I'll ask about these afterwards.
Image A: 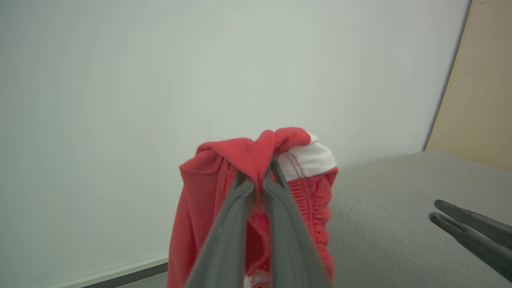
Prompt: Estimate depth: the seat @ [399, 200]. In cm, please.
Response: roughly 53.2 cm

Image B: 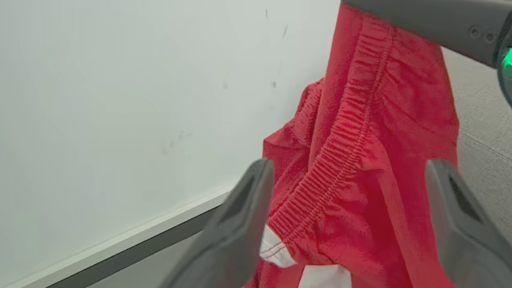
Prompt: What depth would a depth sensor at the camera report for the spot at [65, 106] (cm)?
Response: roughly 56.9 cm

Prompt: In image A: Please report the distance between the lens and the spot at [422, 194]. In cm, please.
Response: roughly 56.1 cm

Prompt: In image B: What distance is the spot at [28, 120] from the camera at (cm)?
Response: roughly 55.5 cm

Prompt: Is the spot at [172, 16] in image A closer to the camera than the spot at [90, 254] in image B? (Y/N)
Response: Y

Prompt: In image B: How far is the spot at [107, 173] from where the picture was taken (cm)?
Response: roughly 64.0 cm

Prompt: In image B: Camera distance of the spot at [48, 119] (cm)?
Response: roughly 56.6 cm

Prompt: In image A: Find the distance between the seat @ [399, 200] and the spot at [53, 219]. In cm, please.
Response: roughly 90.9 cm

